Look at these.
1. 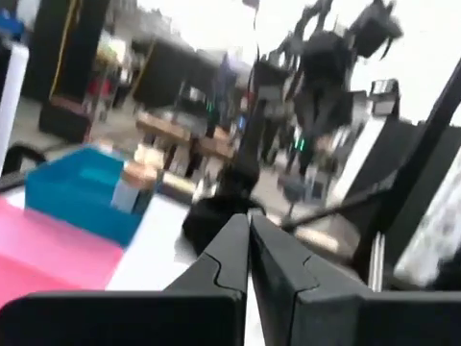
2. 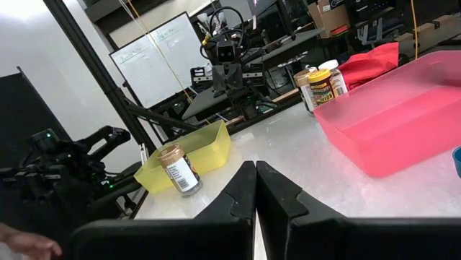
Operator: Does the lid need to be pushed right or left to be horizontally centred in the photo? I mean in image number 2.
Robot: Left.
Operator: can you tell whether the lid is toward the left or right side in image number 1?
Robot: Left.
